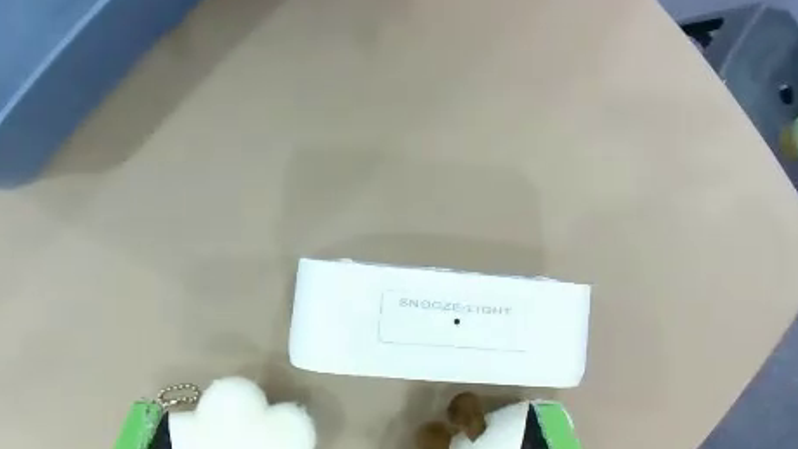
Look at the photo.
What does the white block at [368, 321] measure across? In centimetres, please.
4.7 centimetres.
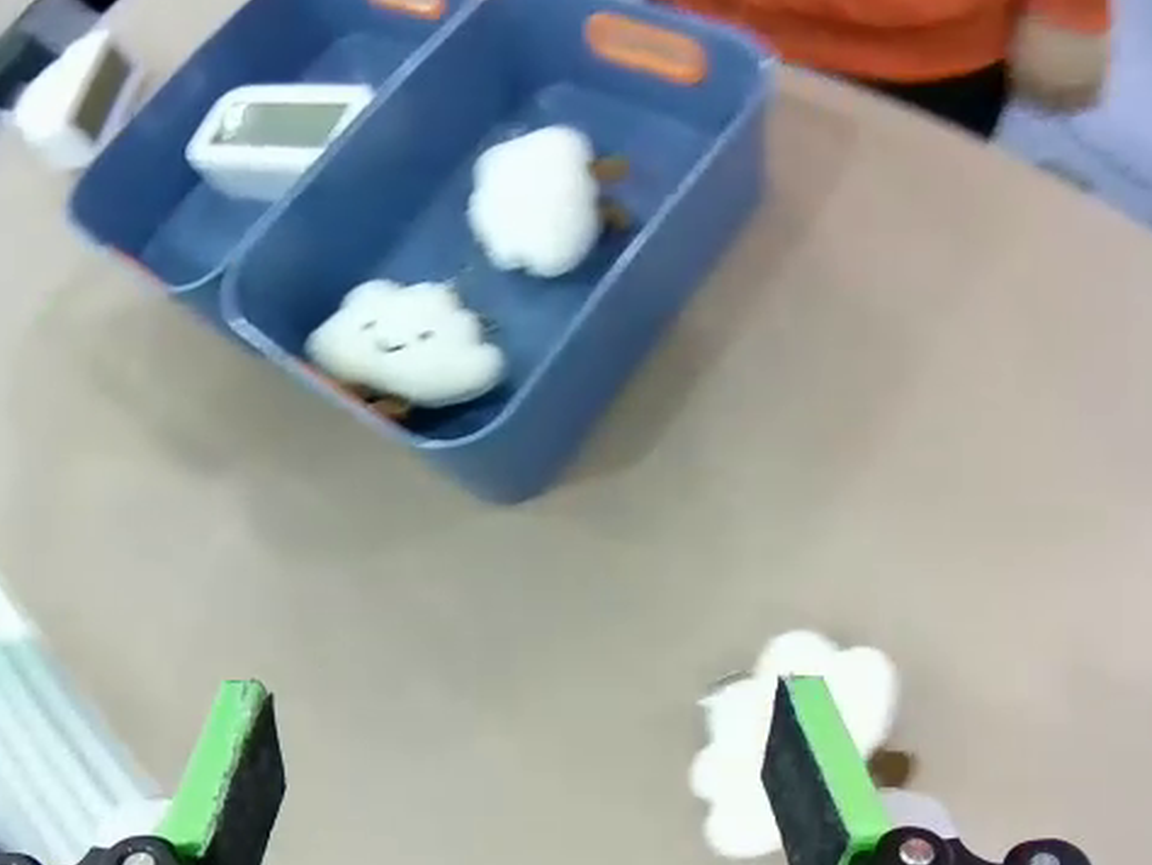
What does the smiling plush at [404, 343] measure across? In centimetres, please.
9.8 centimetres.
